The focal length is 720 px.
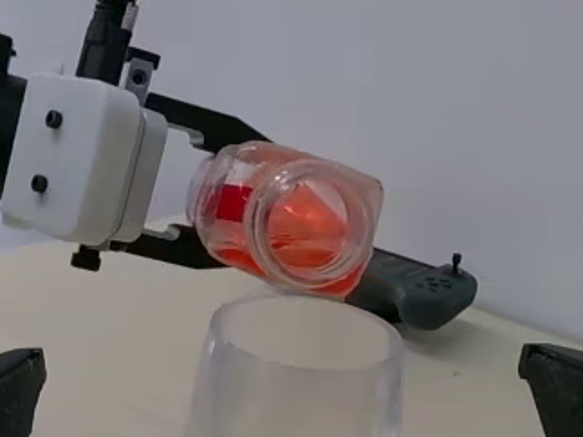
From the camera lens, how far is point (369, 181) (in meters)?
0.255

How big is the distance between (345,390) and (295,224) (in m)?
0.064

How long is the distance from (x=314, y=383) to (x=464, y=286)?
44.9 centimetres

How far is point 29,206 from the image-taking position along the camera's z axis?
22.9 centimetres

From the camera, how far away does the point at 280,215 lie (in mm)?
240

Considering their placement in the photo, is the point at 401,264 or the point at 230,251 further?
the point at 401,264

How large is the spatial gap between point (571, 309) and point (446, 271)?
0.131m

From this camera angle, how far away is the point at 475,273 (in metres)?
0.732

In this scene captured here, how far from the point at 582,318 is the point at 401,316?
0.184m

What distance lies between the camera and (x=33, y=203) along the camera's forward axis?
22.8 cm

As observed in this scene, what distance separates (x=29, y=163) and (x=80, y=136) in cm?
2.3

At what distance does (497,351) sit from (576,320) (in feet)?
0.301

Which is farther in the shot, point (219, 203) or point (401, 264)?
point (401, 264)

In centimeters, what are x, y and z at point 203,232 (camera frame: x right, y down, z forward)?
(-3.3, 0.5, 26.3)

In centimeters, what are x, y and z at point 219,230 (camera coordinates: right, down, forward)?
(-2.6, 0.4, 25.5)

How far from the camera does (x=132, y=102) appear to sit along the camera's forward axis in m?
0.227

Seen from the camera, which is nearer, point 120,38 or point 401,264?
point 120,38

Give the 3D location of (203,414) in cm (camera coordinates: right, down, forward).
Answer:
(-2.7, 6.1, 21.5)

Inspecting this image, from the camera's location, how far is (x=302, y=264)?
24.4 centimetres

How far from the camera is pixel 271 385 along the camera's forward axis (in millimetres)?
199

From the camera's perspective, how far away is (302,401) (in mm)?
199
